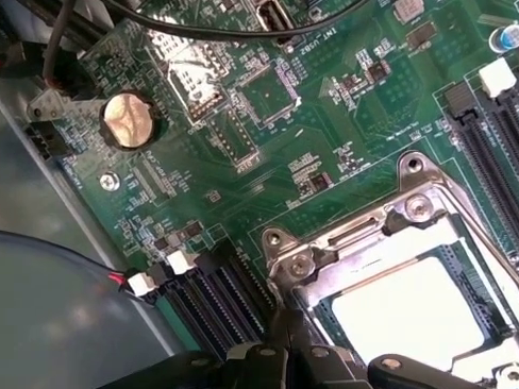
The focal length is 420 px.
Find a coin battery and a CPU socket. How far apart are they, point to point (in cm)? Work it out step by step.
Coin battery: pixel (129, 119), depth ≈ 15.5 cm
CPU socket: pixel (412, 270), depth ≈ 14.3 cm
Gap across the image ≈ 11.4 cm
Depth gap = 15.5 − 14.3 = 1.2 cm
Straight-line distance = √(gap across the image² + depth gap²) = √(11.4² + 1.2²) = 11.5 cm
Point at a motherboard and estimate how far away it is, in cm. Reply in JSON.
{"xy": [262, 132], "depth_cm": 15.0}
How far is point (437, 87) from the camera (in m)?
0.13
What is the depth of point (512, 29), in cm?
11.6
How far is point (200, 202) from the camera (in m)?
0.16
